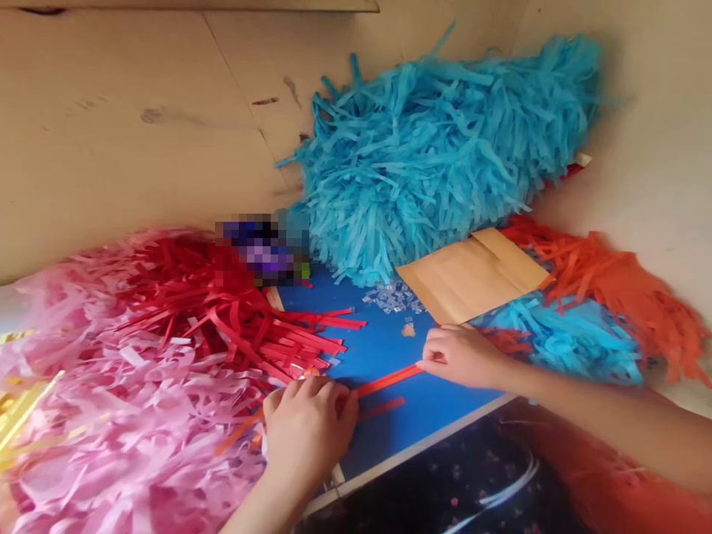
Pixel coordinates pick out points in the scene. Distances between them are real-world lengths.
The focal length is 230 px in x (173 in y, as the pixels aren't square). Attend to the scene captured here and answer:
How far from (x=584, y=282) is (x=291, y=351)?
50.2 centimetres

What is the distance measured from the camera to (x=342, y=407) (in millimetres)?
290

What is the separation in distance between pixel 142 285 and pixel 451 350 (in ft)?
1.666

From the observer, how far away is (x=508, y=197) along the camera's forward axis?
0.345 metres

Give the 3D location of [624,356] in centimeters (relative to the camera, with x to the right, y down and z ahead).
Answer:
(38.8, 17.3, 28.6)

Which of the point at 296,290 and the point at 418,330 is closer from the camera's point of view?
the point at 418,330

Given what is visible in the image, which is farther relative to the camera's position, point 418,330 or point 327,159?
point 327,159

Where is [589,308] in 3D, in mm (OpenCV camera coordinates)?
(393, 94, 342)

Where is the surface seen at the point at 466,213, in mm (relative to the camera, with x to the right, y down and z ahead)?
(192, -124, 384)

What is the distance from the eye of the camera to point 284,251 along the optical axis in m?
0.463

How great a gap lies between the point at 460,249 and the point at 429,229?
0.084 m

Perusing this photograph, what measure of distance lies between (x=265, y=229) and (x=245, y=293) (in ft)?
0.527

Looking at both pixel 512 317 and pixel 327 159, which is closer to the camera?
pixel 512 317

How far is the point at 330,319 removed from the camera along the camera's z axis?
0.399 m

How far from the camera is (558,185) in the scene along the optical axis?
0.386 metres

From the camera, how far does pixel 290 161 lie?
0.458 m

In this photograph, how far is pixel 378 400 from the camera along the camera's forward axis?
308 mm

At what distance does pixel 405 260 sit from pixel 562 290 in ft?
0.931

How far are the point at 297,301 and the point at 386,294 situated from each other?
0.159 metres

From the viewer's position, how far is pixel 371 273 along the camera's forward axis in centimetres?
45.1

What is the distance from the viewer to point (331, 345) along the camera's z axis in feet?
1.215
